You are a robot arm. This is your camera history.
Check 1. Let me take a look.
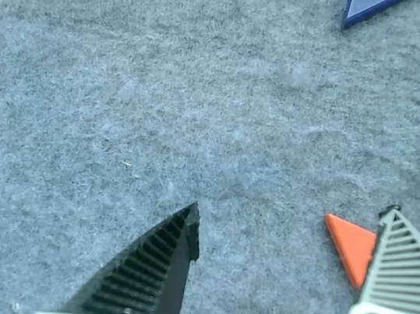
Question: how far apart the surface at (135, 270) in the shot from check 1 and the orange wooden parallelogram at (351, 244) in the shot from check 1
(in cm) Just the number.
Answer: 10.2

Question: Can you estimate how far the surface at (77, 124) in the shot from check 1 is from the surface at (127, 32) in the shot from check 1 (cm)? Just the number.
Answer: 5.9

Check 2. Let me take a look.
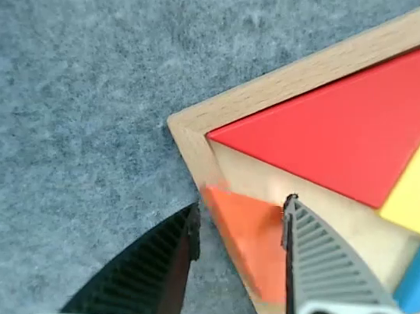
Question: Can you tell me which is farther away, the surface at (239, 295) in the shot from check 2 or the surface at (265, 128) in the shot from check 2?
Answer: surface at (239, 295) in the shot from check 2

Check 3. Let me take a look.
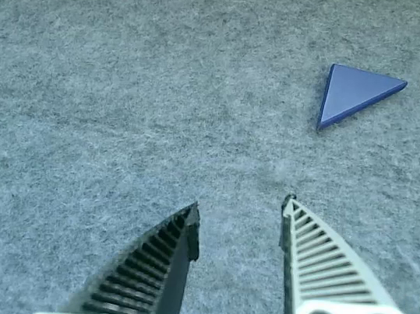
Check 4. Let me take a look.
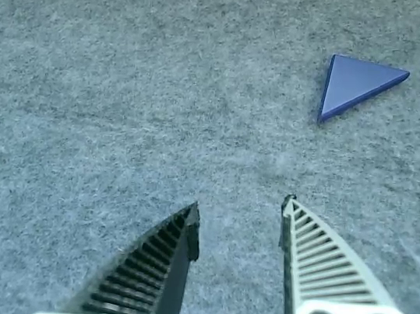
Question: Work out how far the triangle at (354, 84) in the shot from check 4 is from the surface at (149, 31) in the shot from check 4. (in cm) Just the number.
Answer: 14.4

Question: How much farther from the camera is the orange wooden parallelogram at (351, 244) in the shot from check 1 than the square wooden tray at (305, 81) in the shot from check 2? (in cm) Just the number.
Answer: 3.7

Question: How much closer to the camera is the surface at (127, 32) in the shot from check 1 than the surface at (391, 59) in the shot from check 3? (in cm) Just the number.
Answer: 3.7

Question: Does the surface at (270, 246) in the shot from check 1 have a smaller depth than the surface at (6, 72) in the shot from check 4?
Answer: Yes.

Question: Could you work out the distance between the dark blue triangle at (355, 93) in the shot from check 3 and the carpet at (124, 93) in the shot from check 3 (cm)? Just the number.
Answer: 14.8

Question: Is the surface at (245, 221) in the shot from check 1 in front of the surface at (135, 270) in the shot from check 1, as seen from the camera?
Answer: No.

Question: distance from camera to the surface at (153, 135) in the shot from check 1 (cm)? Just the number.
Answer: 18.4

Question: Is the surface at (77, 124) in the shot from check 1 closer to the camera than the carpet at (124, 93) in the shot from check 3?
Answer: Yes.

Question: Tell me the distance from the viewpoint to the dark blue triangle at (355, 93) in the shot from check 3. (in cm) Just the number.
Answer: 21.5

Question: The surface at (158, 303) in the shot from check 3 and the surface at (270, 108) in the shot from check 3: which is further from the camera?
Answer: surface at (270, 108) in the shot from check 3

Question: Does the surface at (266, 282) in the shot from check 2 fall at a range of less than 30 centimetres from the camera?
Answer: Yes.

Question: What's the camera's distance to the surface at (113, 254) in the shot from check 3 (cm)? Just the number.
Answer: 19.1

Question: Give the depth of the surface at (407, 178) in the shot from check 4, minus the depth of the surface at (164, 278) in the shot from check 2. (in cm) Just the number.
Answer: 10.1

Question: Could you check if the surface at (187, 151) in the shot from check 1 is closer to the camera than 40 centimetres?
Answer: Yes.

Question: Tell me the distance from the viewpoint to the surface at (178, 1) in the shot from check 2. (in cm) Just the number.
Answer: 11.7

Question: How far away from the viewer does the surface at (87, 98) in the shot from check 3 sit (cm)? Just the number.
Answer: 23.7

